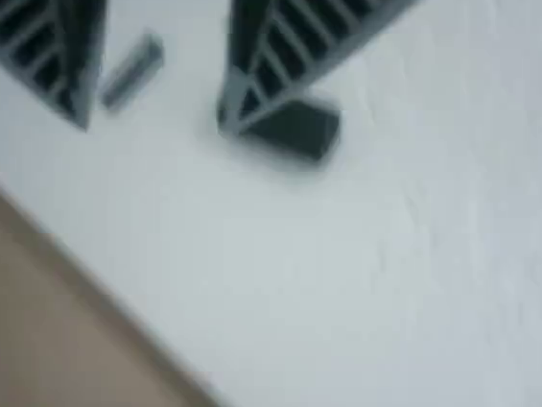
How far is the small grey cylinder near (132, 72) from me, looking through this camera? Report lengths in millimeters.
262 millimetres.
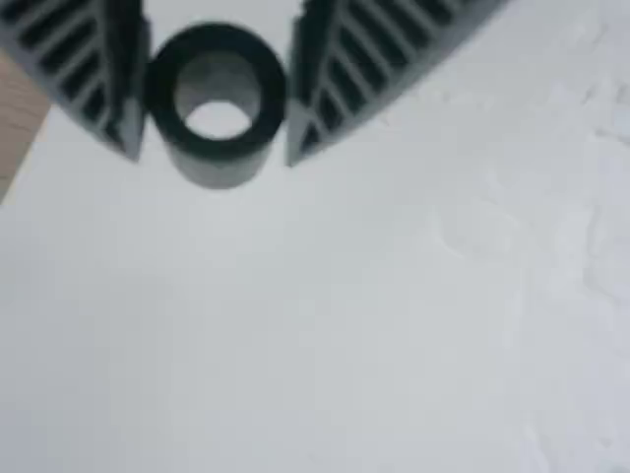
How far is point (103, 457) from me, looking through this camera? Report lengths in millimeters.
218 millimetres.
